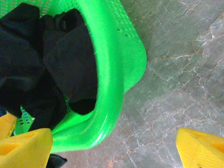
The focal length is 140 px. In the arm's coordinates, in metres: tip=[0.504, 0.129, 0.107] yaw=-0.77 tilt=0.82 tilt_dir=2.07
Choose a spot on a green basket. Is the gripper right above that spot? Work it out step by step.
Green basket: at (121, 70)
Going straight down, the gripper lands at: (113, 134)
Gap right in the image ≈ 0.013 m
Gap up in the image ≈ 0.046 m
Image right, in the arm's axes = (cos(yaw), sin(yaw)) = (cos(-0.77), sin(-0.77)) = (0.718, -0.696)
Image up, in the arm's axes = (-sin(yaw), cos(yaw)) = (0.696, 0.718)
Move = gap right · image right + gap up · image up = 0.013 · (0.718, -0.696) + 0.046 · (0.696, 0.718) = (0.041, 0.024) m
Goal = tip + move = (0.504, 0.129) + (0.041, 0.024) = (0.545, 0.153) m
Distance to move = √(0.041² + 0.024²) = 0.048 m
Lined up (within 0.02 m)? 0.048 ≥ 0.02, so no
